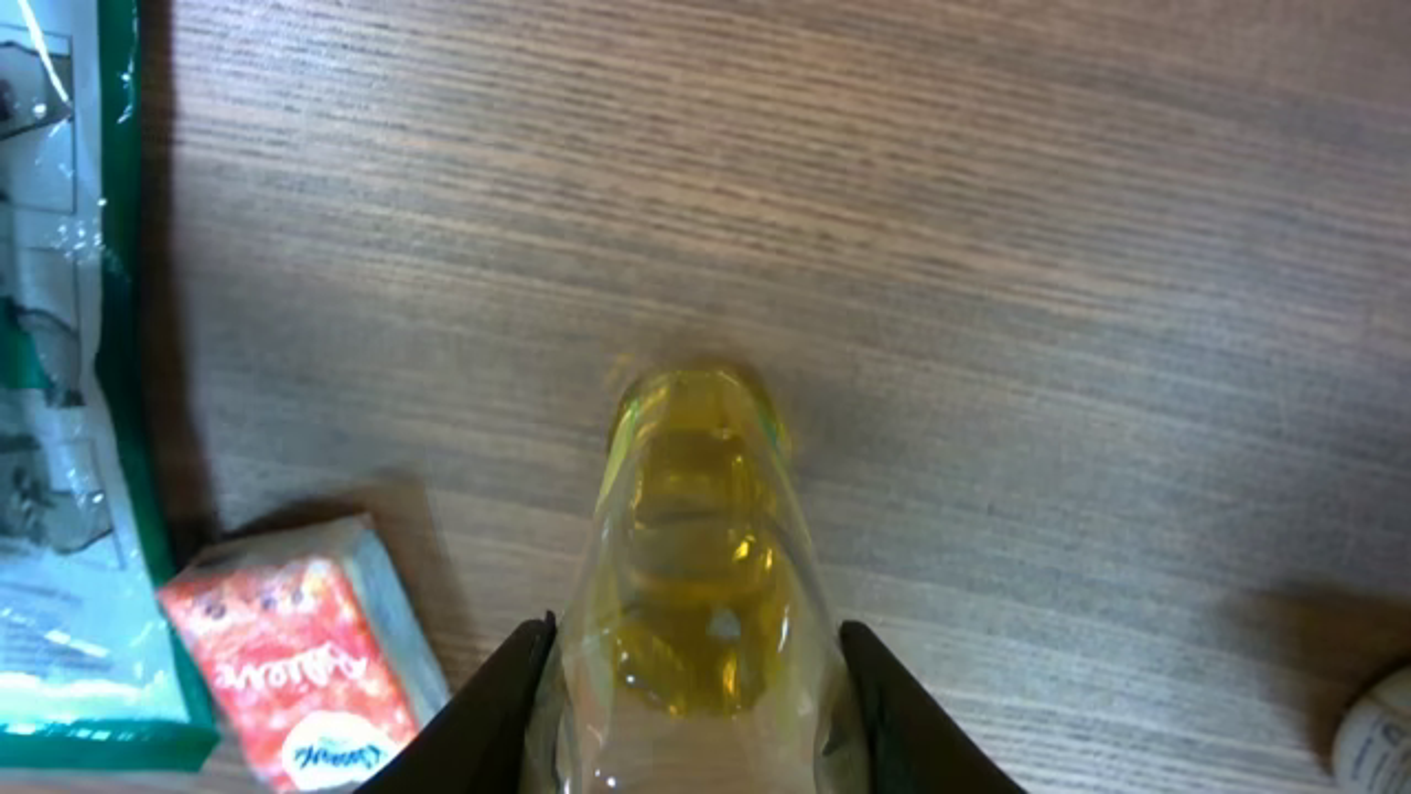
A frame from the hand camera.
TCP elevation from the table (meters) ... 0.102
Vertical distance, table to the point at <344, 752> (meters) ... 0.025
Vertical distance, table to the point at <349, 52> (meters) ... 0.000
